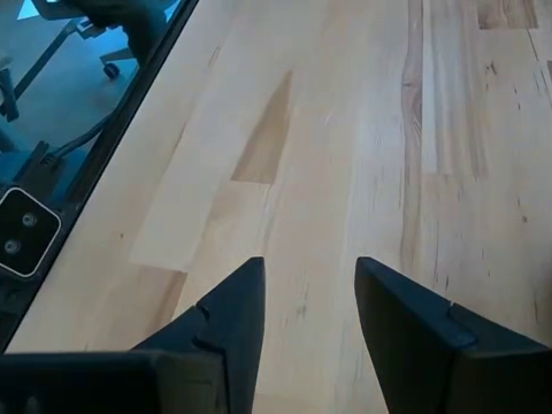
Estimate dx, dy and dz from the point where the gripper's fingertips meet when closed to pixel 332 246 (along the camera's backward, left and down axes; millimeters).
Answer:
(-113, -23, 5)

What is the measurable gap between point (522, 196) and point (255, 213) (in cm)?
16.3

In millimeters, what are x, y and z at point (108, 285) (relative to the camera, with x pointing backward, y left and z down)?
(-229, 103, 49)

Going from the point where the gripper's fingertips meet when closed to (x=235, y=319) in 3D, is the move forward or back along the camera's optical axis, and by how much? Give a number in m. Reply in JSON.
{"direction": "back", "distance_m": 0.041}

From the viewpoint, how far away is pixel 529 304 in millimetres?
187

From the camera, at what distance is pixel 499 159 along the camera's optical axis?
0.240m

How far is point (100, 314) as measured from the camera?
0.719 ft

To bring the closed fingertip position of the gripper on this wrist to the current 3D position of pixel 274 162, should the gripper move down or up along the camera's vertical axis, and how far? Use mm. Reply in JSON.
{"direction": "up", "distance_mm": 50}

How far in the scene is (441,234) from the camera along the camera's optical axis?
0.216 metres

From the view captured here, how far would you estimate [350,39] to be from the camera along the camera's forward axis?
1.102 ft

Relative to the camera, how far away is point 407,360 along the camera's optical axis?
74mm

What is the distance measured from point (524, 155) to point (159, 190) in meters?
0.246

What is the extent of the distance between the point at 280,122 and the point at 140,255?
0.142 m

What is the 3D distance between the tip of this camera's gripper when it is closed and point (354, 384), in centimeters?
10.1

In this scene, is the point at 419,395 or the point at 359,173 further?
the point at 359,173

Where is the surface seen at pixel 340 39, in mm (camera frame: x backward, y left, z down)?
(-338, -59, -152)

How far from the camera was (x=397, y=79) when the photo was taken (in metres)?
0.297

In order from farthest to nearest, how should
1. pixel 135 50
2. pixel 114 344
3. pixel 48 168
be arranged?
pixel 135 50
pixel 48 168
pixel 114 344

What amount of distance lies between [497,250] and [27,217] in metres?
0.273

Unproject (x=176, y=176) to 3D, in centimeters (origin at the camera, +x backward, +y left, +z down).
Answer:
(-27.1, 7.2, -2.2)

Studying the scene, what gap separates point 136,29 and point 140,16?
41 millimetres

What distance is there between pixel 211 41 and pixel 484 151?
26.8cm

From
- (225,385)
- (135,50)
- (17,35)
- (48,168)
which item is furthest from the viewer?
(17,35)

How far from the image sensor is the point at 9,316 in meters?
0.225

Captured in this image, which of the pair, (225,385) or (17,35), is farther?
(17,35)

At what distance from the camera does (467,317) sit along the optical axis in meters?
0.069

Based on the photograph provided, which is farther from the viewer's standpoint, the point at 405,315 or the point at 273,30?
the point at 273,30
